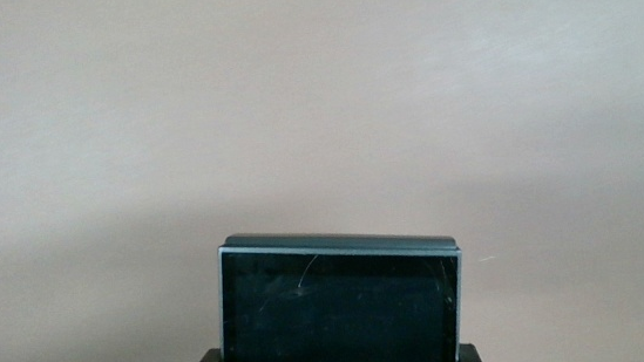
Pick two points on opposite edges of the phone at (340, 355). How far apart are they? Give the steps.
Real size ≈ 7.1 cm
Endpoints: (223, 355), (456, 355)
Size in the image = 456 - 223 = 233 px
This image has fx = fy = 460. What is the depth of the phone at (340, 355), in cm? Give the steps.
Distance = focal length · real size / size in the image = 460 · 7.1 / 233 = 14.0 cm
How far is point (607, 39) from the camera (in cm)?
33.0
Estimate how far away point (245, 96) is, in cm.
31.9
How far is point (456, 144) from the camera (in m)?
0.334
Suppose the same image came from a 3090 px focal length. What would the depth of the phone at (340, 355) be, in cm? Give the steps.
Distance = focal length · real size / size in the image = 3090 · 7.1 / 233 = 94.2 cm
